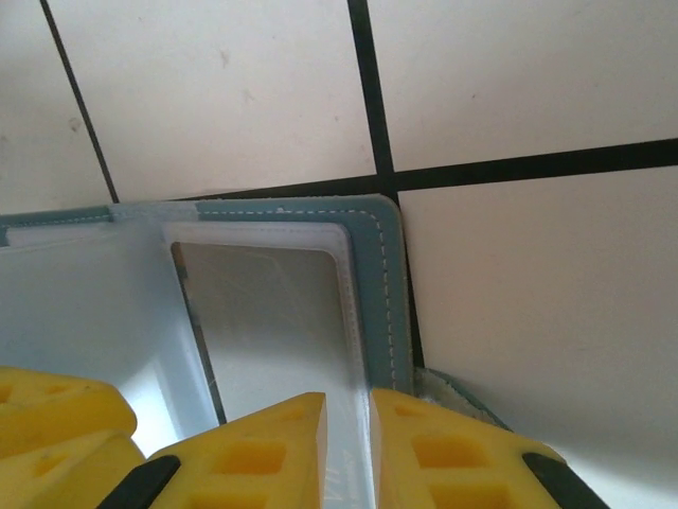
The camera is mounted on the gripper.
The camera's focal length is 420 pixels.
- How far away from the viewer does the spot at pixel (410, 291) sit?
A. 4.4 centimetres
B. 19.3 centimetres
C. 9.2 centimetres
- C
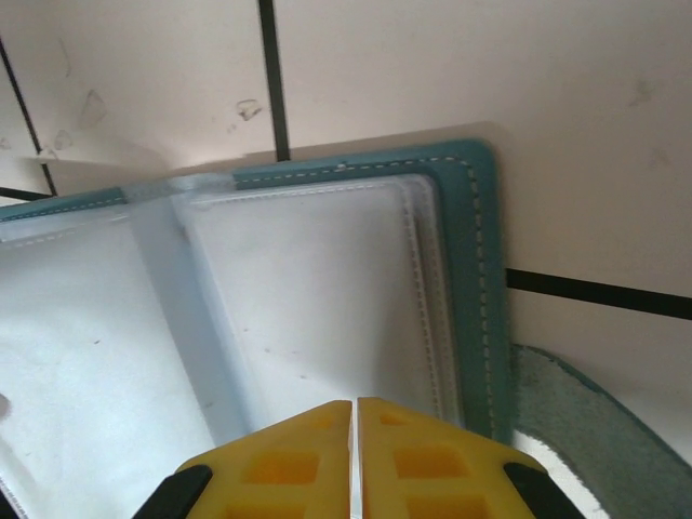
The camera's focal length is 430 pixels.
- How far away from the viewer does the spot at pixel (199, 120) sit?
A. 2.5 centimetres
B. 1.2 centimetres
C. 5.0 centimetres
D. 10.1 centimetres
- D
